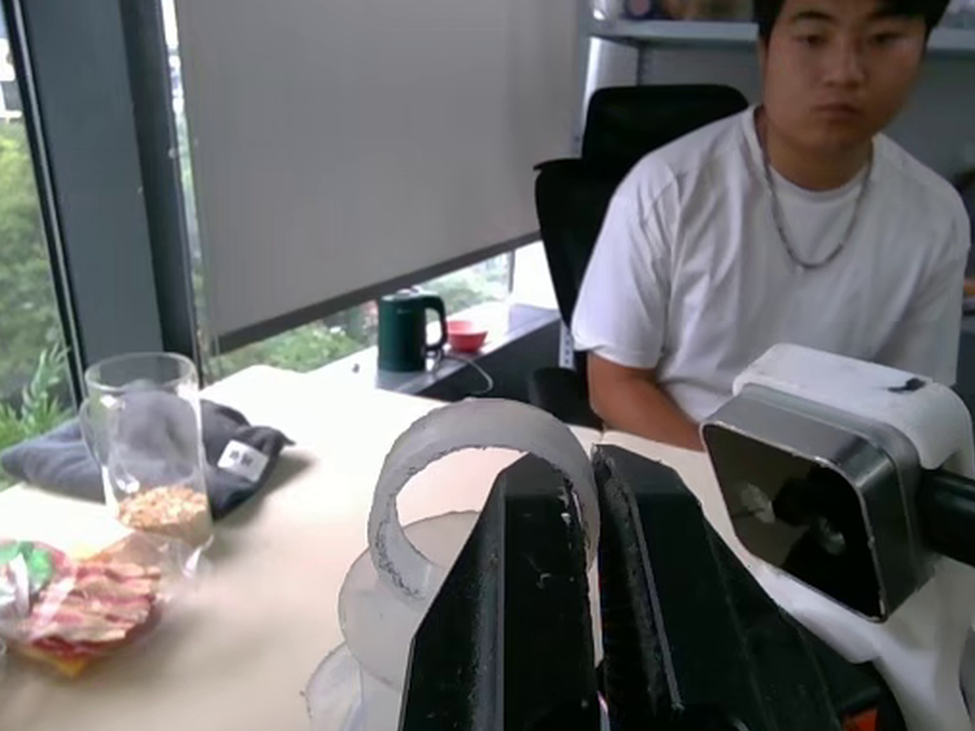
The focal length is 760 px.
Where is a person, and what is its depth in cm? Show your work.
Location: (791, 243)
Opposite edges: (610, 201), (960, 201)
Size in pixels = 960 − 610 = 350 px
Physical size ≈ 43.2 cm
Depth = focal length × physical size ÷ size in pixels = 760 × 43.2 ÷ 350 = 93.8 cm
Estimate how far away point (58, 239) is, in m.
0.733
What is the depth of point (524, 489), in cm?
8.5
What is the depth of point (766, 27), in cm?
84.8
